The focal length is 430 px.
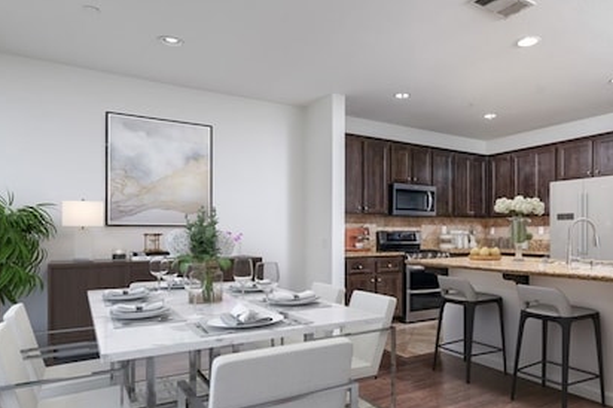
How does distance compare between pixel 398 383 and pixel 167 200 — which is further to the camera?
pixel 167 200

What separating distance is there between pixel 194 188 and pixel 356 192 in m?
2.02

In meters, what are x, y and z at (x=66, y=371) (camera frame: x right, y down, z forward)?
(-1.26, 0.90, 2.42)

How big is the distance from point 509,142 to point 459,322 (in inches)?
159

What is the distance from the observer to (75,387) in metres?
2.17

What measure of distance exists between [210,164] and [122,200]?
967 millimetres

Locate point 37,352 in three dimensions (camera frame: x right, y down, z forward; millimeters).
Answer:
(-1261, 714, 2194)

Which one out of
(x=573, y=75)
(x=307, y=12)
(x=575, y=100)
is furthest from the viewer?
(x=575, y=100)

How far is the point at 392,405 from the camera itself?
258 cm

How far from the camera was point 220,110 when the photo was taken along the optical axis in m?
5.17

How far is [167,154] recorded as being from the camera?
15.8 feet

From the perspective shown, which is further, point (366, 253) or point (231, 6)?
point (366, 253)

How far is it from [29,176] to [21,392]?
3.04 metres

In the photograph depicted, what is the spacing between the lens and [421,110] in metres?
5.52

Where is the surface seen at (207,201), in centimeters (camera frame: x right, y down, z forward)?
(-108, -1, 502)

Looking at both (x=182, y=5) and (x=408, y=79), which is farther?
(x=408, y=79)

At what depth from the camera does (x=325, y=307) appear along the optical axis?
236 centimetres

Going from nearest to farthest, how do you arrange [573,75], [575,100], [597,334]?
[597,334], [573,75], [575,100]

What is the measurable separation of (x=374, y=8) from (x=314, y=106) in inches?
93.5

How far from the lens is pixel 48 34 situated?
381 centimetres

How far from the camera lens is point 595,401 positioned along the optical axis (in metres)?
2.68

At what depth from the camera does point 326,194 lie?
500 centimetres

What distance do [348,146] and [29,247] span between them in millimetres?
3555
